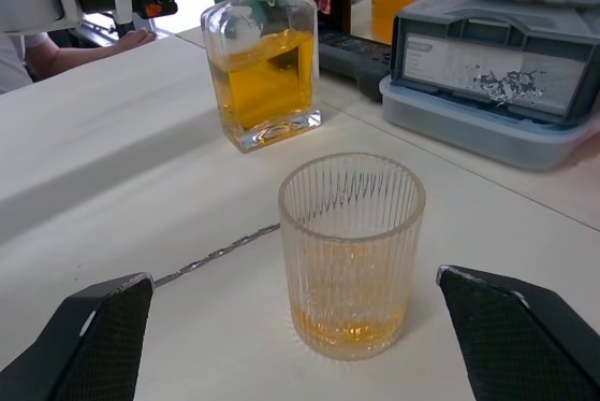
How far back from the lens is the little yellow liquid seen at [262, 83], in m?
0.37 meters
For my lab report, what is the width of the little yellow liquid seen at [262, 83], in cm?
9 centimeters
